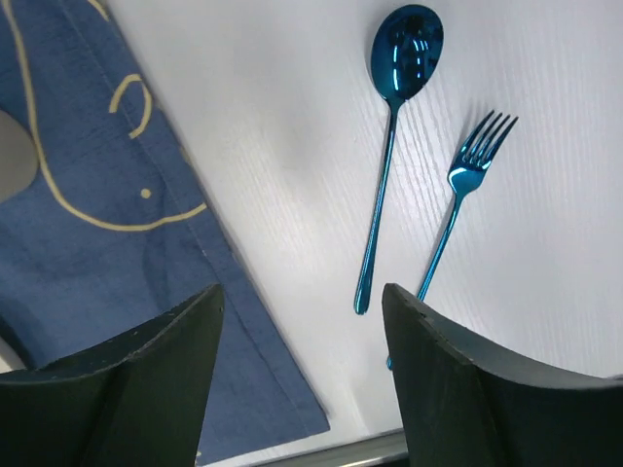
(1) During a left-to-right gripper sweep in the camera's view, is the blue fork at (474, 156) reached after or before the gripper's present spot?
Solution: After
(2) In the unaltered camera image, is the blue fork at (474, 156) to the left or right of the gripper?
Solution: Right
